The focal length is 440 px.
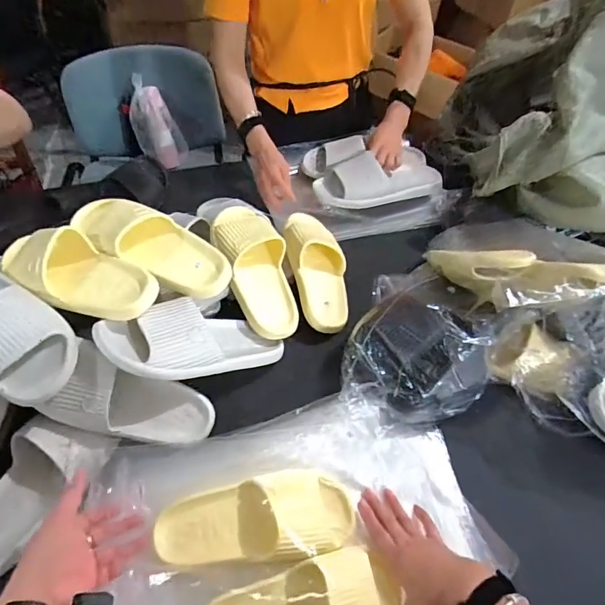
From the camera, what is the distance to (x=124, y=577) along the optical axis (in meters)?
0.485

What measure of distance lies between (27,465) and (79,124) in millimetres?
1267

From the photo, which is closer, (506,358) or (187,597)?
(187,597)

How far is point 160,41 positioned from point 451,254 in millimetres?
1279

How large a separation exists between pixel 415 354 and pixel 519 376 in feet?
0.646

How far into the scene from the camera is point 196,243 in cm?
68.9

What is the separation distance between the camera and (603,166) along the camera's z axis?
76.4 cm

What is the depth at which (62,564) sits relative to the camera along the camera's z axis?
1.418ft

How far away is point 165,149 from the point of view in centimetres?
145.0

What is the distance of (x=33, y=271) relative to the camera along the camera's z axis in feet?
2.001

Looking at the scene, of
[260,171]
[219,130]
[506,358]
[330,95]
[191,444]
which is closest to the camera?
[191,444]

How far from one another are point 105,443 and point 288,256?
42.7 cm

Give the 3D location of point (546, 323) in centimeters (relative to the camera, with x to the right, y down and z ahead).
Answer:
(39.2, 3.3, 71.1)

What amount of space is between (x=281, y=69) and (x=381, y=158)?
0.282m

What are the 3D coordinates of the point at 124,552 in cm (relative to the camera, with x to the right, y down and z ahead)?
(-20.0, 28.1, 49.8)

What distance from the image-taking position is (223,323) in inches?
27.98

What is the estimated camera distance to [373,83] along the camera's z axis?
1.053m

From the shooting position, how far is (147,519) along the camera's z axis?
52.4 centimetres

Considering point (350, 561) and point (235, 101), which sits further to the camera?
point (235, 101)

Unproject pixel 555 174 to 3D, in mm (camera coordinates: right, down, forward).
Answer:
(452, -228, 790)

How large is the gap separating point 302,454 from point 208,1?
89.4cm

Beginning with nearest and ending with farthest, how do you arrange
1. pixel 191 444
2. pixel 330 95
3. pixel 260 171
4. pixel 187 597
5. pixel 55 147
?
pixel 187 597 → pixel 191 444 → pixel 260 171 → pixel 330 95 → pixel 55 147

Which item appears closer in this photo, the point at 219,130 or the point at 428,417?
the point at 428,417
